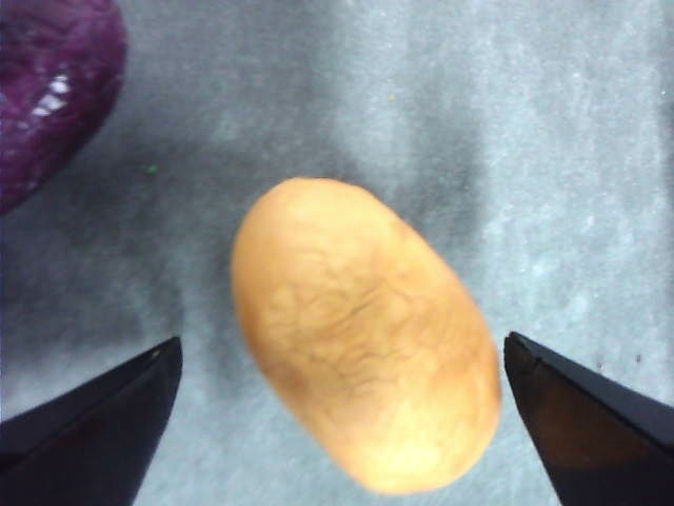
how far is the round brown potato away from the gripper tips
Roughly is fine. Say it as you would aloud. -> one inch
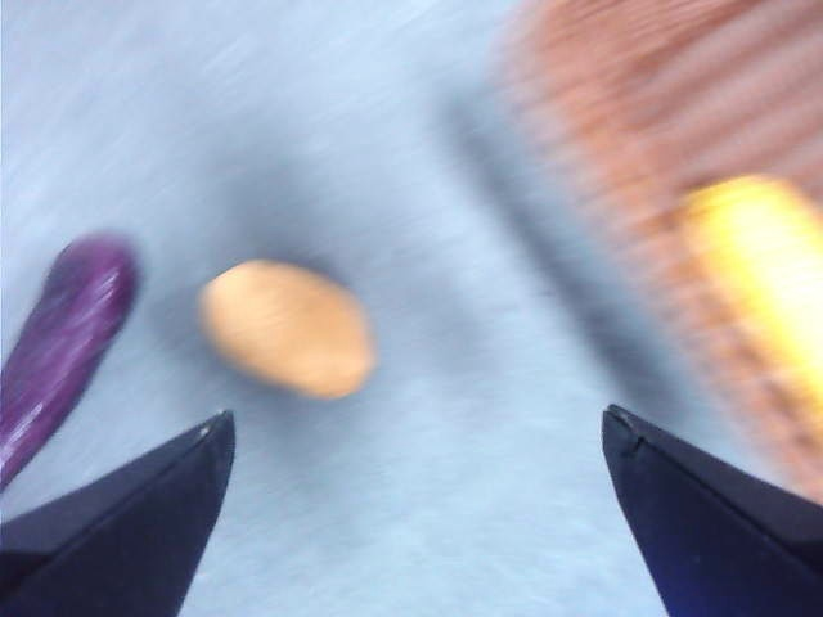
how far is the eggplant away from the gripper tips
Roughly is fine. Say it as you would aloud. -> nine inches
